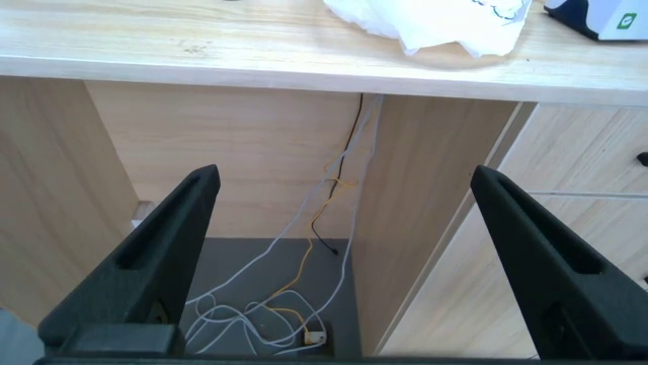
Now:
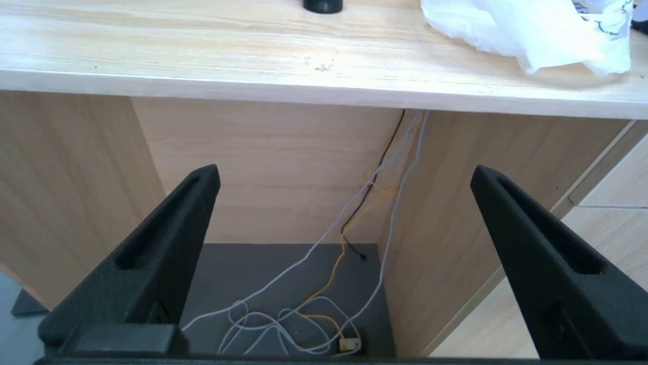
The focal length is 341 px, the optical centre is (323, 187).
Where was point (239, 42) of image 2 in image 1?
[117, 24]
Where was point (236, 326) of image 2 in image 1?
[202, 319]
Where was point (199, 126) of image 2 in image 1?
[159, 118]
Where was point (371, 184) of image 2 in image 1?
[336, 177]
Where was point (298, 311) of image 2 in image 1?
[265, 305]
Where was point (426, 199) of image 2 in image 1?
[382, 191]
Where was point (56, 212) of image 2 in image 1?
out of view
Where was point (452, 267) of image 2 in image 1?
[399, 258]
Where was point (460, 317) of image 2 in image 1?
[404, 308]
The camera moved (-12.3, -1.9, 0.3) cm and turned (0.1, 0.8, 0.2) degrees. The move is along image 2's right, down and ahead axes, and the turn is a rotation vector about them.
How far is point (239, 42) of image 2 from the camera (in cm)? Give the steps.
Same point in image 1: (117, 24)
Lens distortion: small
With the camera's turn undone = (117, 24) rotated by (-0.1, -0.8, -0.2) degrees = (110, 24)
Disparity in x = 110 - 239 = -129 px
Pixels from centre = 110 - 323 = -213 px
Depth = (focal length * move right - pixels from centre * move ahead) / disparity = (341 * (-12.3) - (-213) * 0.3) / (-129) = (-4194.3 - (-63.9)) / (-129) = -4130.4 / (-129) = 32.0 cm
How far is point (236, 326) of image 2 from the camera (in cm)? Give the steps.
Same point in image 1: (202, 319)
Lens distortion: small
With the camera's turn undone = (202, 319) rotated by (-0.1, -0.8, -0.2) degrees = (197, 321)
Disparity in x = 197 - 236 = -39 px
Pixels from centre = 197 - 323 = -126 px
Depth = (focal length * move right - pixels from centre * move ahead) / disparity = (341 * (-12.3) - (-126) * 0.3) / (-39) = (-4194.3 - (-37.8)) / (-39) = -4156.5 / (-39) = 106.6 cm
